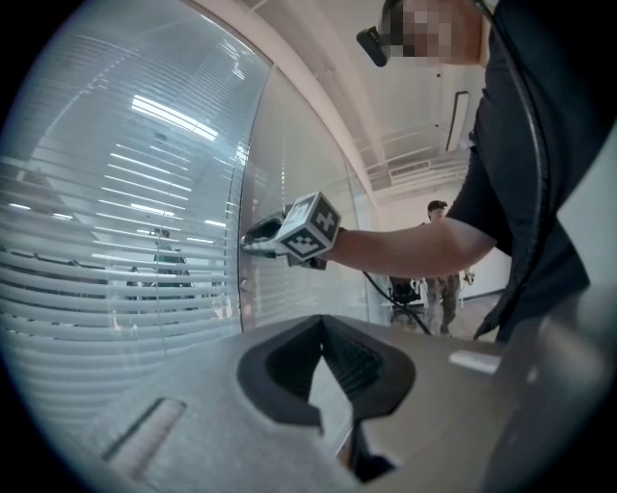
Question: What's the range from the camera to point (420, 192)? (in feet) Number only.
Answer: 9

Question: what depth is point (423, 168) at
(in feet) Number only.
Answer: 8

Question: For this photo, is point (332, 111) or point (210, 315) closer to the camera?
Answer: point (210, 315)

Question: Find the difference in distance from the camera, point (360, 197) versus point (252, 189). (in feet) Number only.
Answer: 4

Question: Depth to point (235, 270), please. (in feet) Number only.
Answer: 1

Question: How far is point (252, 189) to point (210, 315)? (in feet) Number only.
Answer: 1

